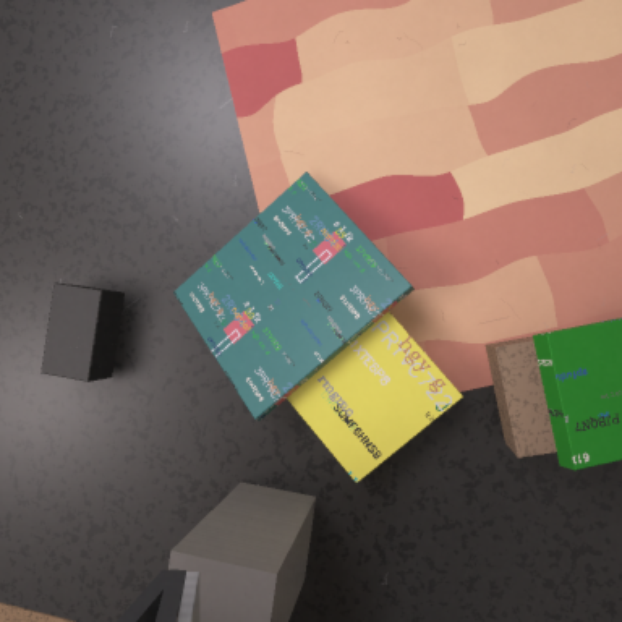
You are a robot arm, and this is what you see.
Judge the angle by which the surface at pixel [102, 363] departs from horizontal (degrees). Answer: 90°
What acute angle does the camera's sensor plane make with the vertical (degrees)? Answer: 82°
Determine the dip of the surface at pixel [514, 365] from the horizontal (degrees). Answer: 0°
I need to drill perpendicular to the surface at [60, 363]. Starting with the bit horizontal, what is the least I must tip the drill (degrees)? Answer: 90°
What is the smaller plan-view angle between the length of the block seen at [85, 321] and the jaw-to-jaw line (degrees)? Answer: 82°
